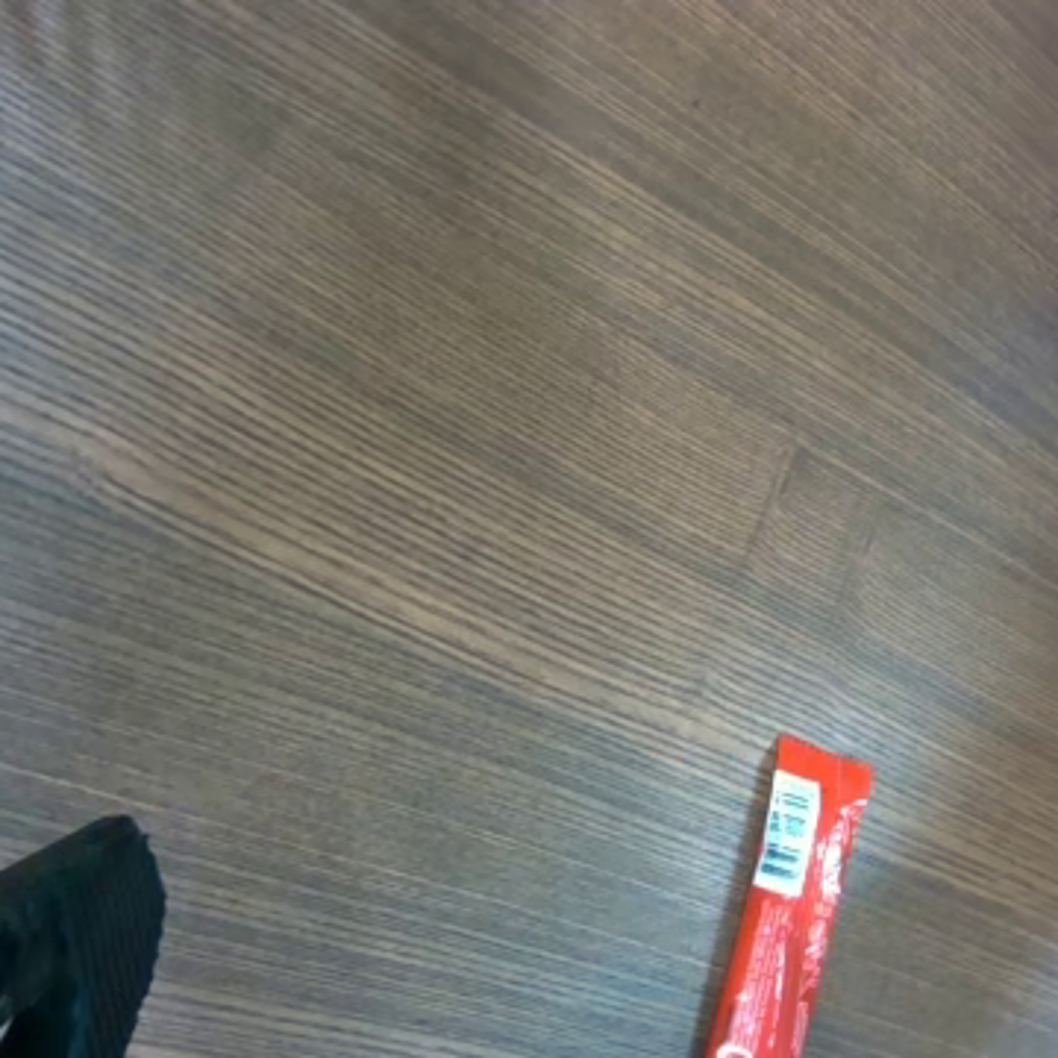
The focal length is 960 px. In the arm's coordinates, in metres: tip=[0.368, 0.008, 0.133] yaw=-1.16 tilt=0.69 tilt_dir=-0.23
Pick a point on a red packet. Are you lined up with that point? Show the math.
Red packet: pixel (821, 780)
Going straight down, the gripper lands at: (360, 717)
Gap right in the picture: about 0.135 m
Gap up in the picture: about -0.024 m
Picture right, in the arm's axes = (cos(yaw), sin(yaw)) = (cos(-1.16), sin(-1.16)) = (0.399, -0.917)
Picture up, in the arm's axes = (-sin(yaw), cos(yaw)) = (0.917, 0.399)
Move = gap right * picture right + gap up * picture up = 0.135 * (0.399, -0.917) + (-0.024) * (0.917, 0.399) = (0.032, -0.133) m
New position = tip + move = (0.368, 0.008) + (0.032, -0.133) = (0.400, -0.125) m
Distance to move = sqrt(0.032^2 + (-0.133)^2) = 0.137 m
Lined up (within 0.02 m)? 0.137 >= 0.02, so no
